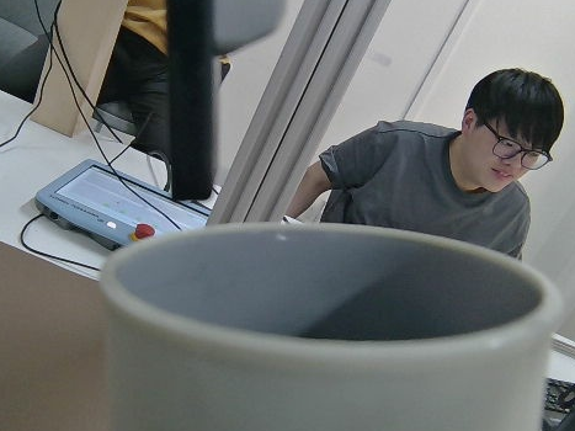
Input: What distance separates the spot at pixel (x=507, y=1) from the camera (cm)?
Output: 225.5 centimeters.
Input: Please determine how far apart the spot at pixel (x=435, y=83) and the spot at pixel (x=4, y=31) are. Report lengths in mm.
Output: Around 1722 millimeters.
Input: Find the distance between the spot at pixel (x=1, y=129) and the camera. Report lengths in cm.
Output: Looks like 104.1 centimeters.
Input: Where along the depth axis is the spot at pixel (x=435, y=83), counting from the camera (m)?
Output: Close to 2.376 meters.
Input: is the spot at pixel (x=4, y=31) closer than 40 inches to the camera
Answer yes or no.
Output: no
